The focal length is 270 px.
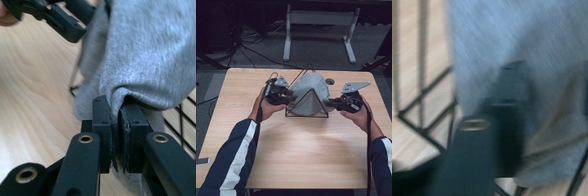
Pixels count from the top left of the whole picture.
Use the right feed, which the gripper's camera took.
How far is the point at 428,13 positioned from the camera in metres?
0.32

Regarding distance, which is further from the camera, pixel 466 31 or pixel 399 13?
pixel 399 13

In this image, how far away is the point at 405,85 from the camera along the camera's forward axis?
10.59 inches

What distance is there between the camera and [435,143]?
0.23m

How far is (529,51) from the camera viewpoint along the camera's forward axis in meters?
0.12

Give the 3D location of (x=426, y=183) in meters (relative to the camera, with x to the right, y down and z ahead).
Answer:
(-0.016, 0.022, 0.073)

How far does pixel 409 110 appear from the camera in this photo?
25.2 cm

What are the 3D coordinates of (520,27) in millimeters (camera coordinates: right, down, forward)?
(14, -33, 122)

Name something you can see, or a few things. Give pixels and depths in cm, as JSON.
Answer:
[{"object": "cloth", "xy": [553, 9], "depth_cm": 11.9}]

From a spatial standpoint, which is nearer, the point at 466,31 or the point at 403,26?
the point at 466,31

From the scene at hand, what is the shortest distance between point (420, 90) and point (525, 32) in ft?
0.53

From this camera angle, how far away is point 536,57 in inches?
4.83

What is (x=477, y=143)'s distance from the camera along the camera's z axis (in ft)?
0.23

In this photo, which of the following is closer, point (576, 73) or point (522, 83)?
point (522, 83)

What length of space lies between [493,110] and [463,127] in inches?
0.42

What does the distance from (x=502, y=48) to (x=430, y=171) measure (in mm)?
66

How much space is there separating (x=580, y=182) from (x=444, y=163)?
0.16 m

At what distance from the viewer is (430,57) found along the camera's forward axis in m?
0.28
